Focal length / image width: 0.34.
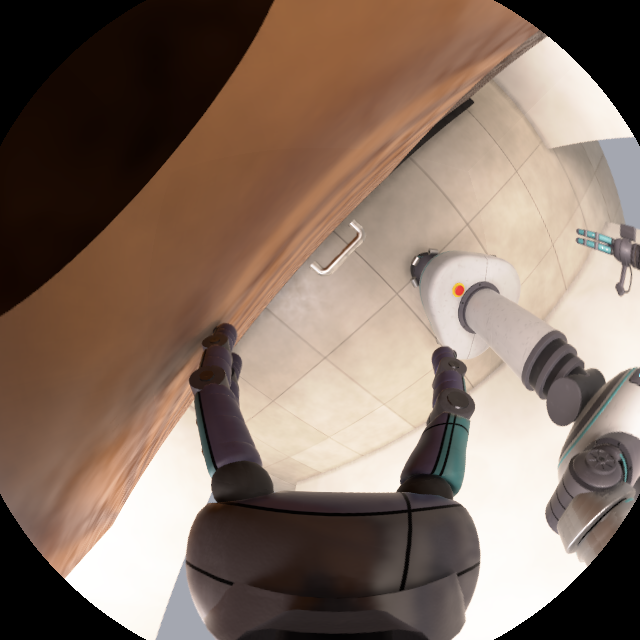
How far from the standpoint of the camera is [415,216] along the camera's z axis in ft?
2.449

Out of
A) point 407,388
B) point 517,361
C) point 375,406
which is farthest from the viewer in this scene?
point 375,406

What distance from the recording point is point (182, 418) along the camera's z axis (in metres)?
1.235

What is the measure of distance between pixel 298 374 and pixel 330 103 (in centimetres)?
113.5

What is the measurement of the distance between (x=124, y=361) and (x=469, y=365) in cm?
130.3

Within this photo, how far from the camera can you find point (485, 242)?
2.414ft

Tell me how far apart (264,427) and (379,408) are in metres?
0.770

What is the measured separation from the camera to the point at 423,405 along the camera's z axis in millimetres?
1122

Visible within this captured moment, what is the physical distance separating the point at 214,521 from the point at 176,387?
0.098 meters

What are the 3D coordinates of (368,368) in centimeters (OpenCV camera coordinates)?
(23.9, 23.9, 104.8)

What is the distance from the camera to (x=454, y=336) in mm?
657

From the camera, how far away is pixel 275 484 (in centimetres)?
175.1

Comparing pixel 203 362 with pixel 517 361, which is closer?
pixel 203 362

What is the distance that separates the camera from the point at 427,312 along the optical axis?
0.705m

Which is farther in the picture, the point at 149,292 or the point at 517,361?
the point at 517,361

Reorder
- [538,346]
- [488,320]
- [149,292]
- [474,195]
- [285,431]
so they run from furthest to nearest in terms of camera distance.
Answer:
1. [285,431]
2. [474,195]
3. [488,320]
4. [538,346]
5. [149,292]

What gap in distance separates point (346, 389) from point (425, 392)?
0.450m

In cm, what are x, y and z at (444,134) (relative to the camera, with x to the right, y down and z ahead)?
(51.7, -77.0, 57.2)

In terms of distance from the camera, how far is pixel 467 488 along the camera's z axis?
0.644 meters

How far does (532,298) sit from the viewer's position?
788mm

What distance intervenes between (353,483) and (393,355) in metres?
0.996

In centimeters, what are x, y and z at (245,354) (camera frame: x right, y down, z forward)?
(-38.9, 18.0, 109.3)
